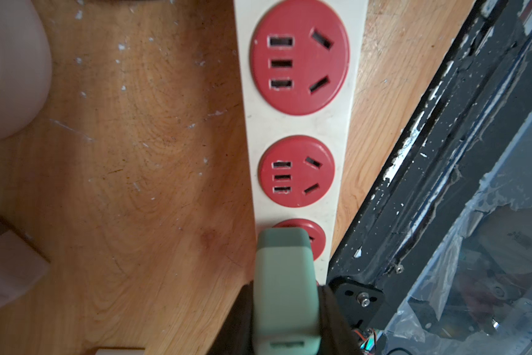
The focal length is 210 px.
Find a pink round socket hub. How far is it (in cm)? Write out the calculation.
Pixel: (299, 60)
Edges: (250, 57), (349, 57)
Apparent span = 349 - 250 = 99 px
Actual span: about 3.5 cm
Distance = focal length * actual span / apparent span = 210 * 3.5 / 99 = 7.4 cm
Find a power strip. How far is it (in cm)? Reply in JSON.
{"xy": [293, 77], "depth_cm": 7.5}
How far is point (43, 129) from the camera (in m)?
0.117
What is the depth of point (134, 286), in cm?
16.1
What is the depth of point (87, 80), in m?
0.116
